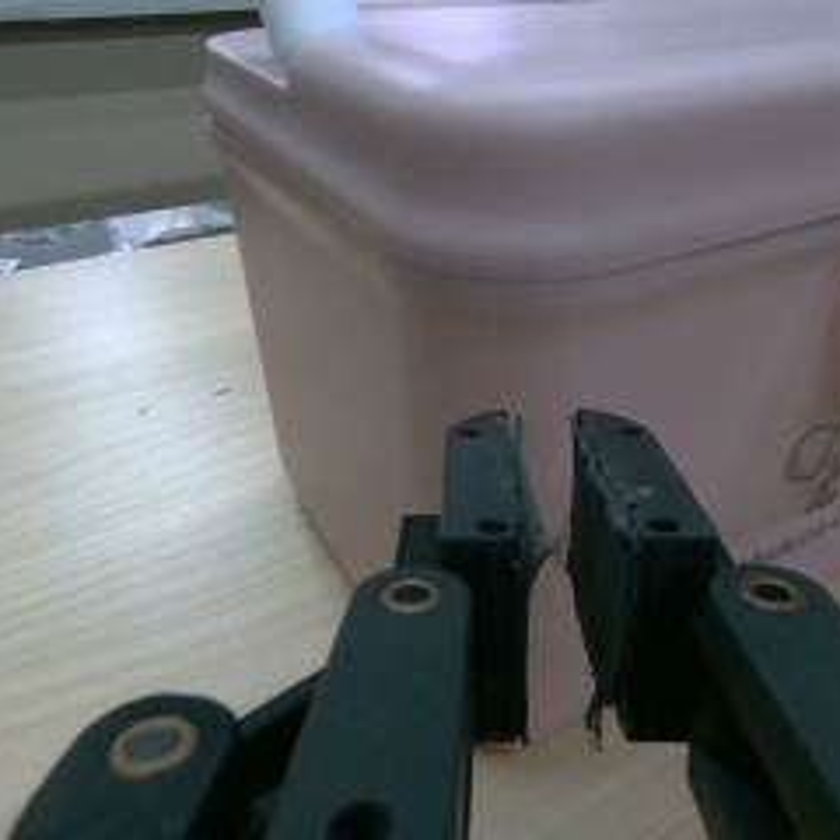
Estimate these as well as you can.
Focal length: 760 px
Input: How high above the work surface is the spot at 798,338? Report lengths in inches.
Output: About 3.9 inches.
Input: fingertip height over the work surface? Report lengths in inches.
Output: About 4.1 inches.
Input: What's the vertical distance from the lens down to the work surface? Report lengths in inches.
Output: About 6.8 inches.
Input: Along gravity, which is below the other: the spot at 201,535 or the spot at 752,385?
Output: The spot at 201,535.
